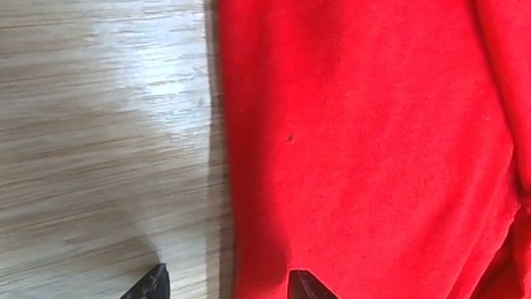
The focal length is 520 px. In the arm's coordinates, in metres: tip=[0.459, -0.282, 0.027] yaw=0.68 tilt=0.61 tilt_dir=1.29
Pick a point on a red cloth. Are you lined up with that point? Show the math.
Red cloth: at (442, 59)
Going straight down, the gripper lands at: (212, 256)
Error right in the image ≈ 0.076 m
Error up in the image ≈ 0.053 m
Image right, in the arm's axes = (cos(yaw), sin(yaw)) = (cos(0.68), sin(0.68)) = (0.778, 0.629)
Image up, in the arm's axes = (-sin(yaw), cos(yaw)) = (-0.629, 0.778)
Move = error right × image right + error up × image up = 0.076 × (0.778, 0.629) + 0.053 × (-0.629, 0.778) = (0.026, 0.089) m
Goal = tip + move = (0.459, -0.282) + (0.026, 0.089) = (0.485, -0.193) m
Distance to move = √(0.026² + 0.089²) = 0.093 m
Lined up (within 0.02 m)? 0.093 ≥ 0.02, so no
